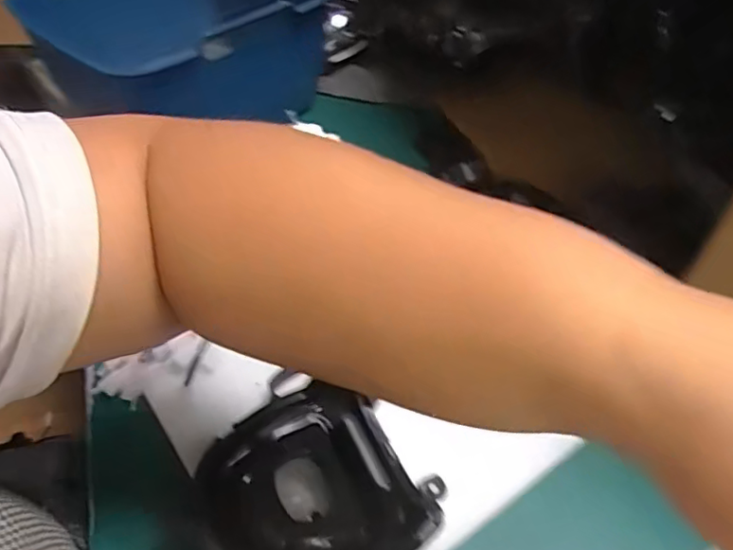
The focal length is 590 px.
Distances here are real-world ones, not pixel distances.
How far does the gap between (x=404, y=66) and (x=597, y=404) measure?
67.0 centimetres

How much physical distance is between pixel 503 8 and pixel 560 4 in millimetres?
72

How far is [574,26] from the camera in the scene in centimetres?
64.0

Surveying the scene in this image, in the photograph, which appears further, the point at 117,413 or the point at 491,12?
the point at 491,12

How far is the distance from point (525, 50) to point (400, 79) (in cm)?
16.4

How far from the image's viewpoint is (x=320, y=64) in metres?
0.767

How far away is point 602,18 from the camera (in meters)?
0.629

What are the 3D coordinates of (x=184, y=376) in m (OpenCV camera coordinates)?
(-0.142, 0.079, 0.450)

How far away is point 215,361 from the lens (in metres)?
0.456

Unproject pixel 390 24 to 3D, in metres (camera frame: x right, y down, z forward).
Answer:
(0.031, -0.327, 0.779)

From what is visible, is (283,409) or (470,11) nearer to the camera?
(283,409)

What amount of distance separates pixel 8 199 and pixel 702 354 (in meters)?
0.217

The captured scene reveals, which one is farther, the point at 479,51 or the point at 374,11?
the point at 374,11

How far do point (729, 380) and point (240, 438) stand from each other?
0.312 m

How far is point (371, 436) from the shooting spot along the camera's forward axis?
386 millimetres

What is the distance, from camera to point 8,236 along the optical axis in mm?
200

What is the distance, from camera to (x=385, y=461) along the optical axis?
0.375 meters

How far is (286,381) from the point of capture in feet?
1.455

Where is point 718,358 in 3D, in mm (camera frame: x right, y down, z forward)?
(80, 19, 136)

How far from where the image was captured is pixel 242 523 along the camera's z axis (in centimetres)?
38.1

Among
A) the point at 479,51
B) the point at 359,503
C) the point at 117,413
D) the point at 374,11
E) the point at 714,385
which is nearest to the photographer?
the point at 714,385

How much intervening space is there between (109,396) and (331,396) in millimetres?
178

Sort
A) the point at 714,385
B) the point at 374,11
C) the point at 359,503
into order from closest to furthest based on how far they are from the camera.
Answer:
the point at 714,385 → the point at 359,503 → the point at 374,11
